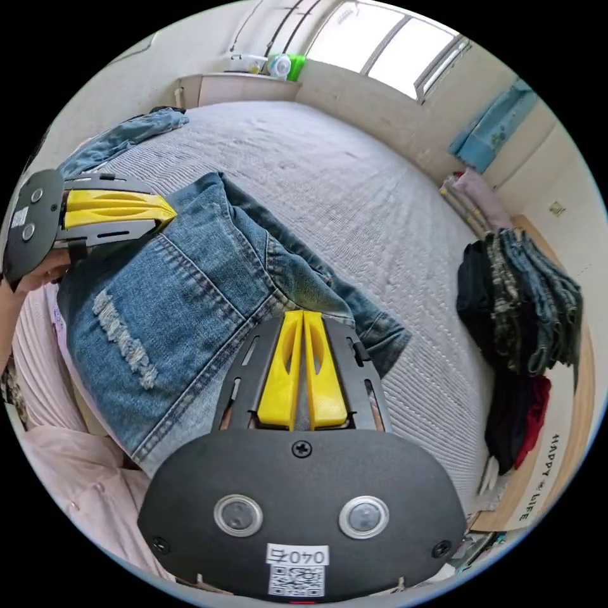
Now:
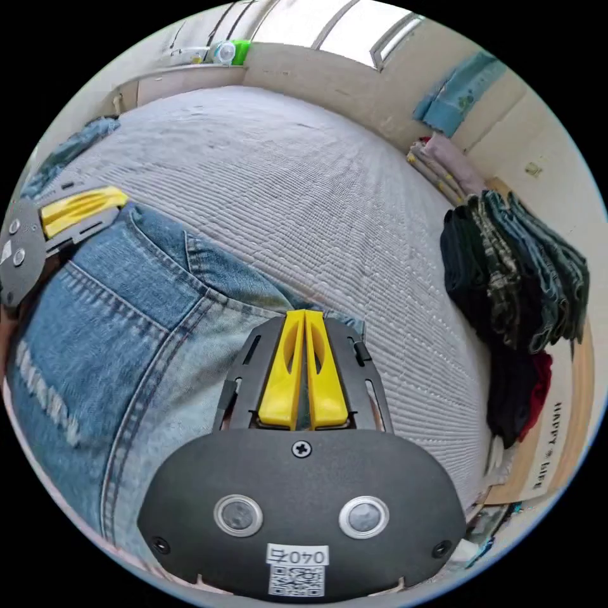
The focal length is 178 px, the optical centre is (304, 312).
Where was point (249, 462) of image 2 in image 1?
on the gripper
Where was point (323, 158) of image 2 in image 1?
[369, 194]
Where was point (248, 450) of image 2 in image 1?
on the gripper
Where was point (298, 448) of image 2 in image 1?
on the gripper
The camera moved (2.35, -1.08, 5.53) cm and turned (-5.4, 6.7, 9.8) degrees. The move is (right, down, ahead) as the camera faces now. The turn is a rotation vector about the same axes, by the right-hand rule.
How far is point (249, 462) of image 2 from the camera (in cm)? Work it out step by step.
Same point in image 1: it moves with the camera, so can't triangulate
Estimated depth ≈ 4.0 cm
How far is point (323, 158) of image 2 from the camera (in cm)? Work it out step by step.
Same point in image 1: (369, 194)
Lens distortion: too large to triangulate
Estimated depth ≈ 35.0 cm
